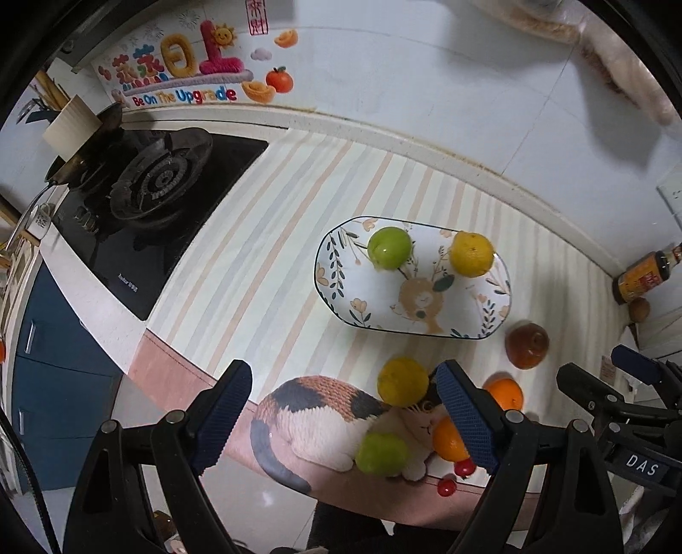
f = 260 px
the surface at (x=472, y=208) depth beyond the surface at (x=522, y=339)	0.121 m
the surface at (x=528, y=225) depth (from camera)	0.390 m
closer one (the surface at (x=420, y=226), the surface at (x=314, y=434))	the surface at (x=314, y=434)
